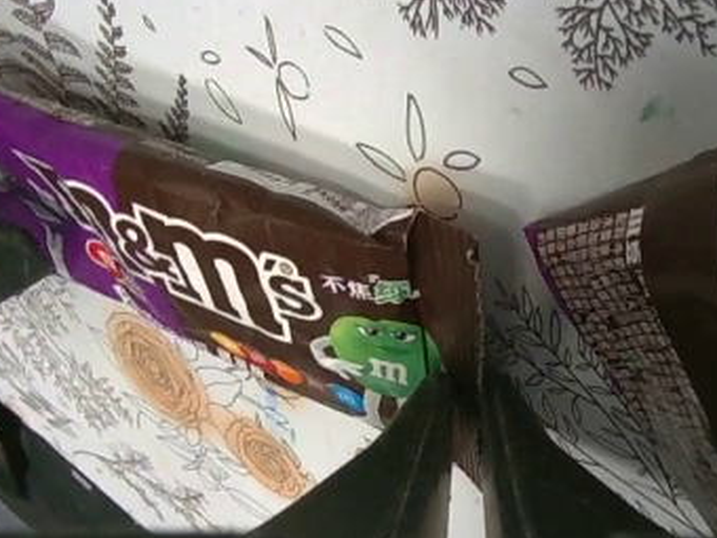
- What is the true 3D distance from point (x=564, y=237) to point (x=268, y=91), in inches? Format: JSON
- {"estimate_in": 2.5}
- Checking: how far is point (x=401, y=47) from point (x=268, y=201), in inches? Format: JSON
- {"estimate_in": 1.4}
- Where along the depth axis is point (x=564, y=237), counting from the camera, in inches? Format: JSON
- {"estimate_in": 4.3}
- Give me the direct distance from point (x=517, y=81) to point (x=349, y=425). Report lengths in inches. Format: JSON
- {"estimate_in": 4.0}
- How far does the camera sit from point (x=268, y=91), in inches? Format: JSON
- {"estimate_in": 5.8}
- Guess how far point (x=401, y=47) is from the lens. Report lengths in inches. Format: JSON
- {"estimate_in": 4.8}
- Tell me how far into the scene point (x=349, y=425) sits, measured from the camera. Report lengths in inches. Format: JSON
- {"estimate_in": 7.5}
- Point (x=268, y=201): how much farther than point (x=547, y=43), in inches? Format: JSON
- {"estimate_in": 1.4}
